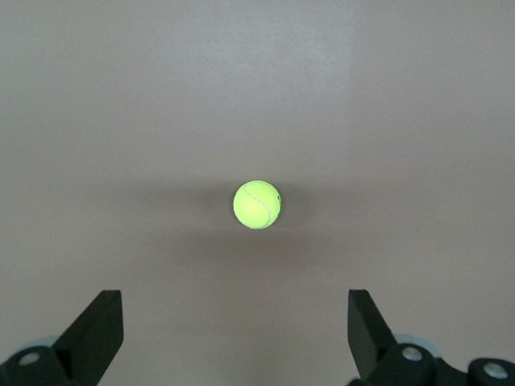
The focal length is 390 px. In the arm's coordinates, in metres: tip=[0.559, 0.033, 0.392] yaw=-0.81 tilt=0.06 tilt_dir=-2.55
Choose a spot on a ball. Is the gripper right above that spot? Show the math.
Ball: pixel (256, 204)
Where the gripper would land: (256, 156)
Offset right in the image ≈ 0.000 m
Offset up in the image ≈ -0.047 m
Image right, in the arm's axes = (cos(yaw), sin(yaw)) = (cos(-0.81), sin(-0.81)) = (0.689, -0.724)
Image up, in the arm's axes = (-sin(yaw), cos(yaw)) = (0.724, 0.689)
Move = offset right * image right + offset up * image up = 0.000 * (0.689, -0.724) + (-0.047) * (0.724, 0.689) = (-0.034, -0.032) m
New position = tip + move = (0.559, 0.033) + (-0.034, -0.032) = (0.525, 0.001) m
Distance to move = sqrt((-0.034)^2 + (-0.032)^2) = 0.047 m
Lined up (within 0.02 m)? 0.047 >= 0.02, so no
